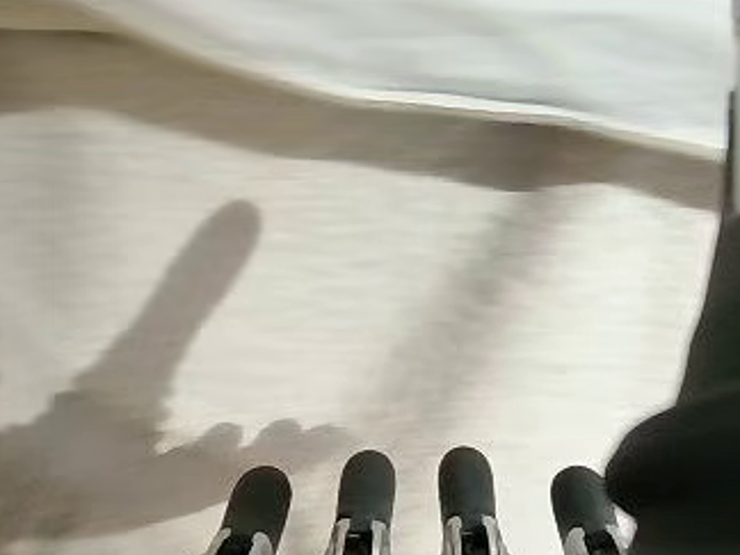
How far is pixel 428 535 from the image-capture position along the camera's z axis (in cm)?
21.9

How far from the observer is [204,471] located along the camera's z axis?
0.22 metres

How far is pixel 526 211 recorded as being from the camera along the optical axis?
7.90 inches

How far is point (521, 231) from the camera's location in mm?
201

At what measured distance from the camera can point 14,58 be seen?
0.18 metres

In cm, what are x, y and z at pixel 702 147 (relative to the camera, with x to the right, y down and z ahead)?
(9.2, -3.6, 19.2)

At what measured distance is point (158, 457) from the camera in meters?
0.22

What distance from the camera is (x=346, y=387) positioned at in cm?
21.5

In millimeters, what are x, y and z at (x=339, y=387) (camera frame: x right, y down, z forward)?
(-10, 34, 215)

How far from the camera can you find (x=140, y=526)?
225 millimetres

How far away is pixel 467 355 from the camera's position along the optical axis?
209mm

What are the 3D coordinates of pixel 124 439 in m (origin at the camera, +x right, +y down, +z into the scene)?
(-0.076, 0.051, 0.219)
